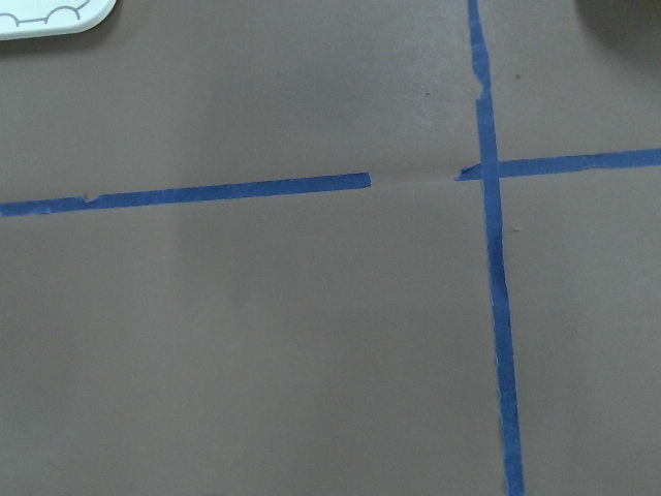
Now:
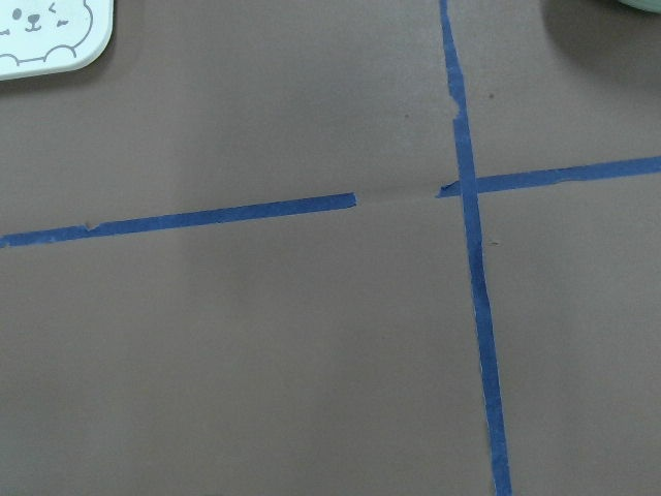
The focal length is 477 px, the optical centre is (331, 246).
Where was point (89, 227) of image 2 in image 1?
[87, 199]
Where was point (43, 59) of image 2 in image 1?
[45, 20]
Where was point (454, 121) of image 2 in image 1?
[478, 101]
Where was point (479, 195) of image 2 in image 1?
[501, 180]
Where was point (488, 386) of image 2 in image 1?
[503, 380]
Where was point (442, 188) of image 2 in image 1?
[462, 171]
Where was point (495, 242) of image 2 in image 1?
[516, 229]
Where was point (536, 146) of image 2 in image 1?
[563, 130]
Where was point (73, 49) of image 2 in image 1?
[77, 10]
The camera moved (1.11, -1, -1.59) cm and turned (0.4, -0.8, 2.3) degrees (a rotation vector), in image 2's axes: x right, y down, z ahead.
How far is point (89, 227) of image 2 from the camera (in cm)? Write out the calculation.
Match in image 1: (87, 199)
Lens distortion: small
Corrected for the turn = (87, 199) rotated by (-0.4, 0.8, -2.3) degrees = (94, 212)
Parallax in y = 212 - 227 = -15 px
Pixels from centre = 212 - 246 = -34 px
Depth = (focal length * move down - pixels from centre * move ahead) / parallax = (477 * (-1) - (-34) * (-1.59)) / (-15) = (-477 - 54.06) / (-15) = -531.06 / (-15) = 35.4 cm
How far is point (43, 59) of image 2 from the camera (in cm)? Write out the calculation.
Match in image 1: (45, 20)
Lens distortion: small
Corrected for the turn = (45, 20) rotated by (-0.4, 0.8, -2.3) degrees = (46, 37)
Parallax in y = 37 - 59 = -22 px
Pixels from centre = 37 - 246 = -209 px
Depth = (focal length * move down - pixels from centre * move ahead) / parallax = (477 * (-1) - (-209) * (-1.59)) / (-22) = (-477 - 332.31) / (-22) = -809.31 / (-22) = 36.8 cm
